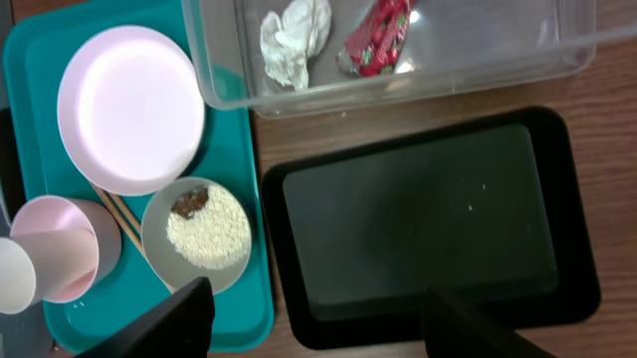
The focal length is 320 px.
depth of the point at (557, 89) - 29 cm
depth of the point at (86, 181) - 39 cm
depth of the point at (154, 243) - 34 cm
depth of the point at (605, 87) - 29 cm
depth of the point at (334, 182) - 33 cm
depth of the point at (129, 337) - 6 cm
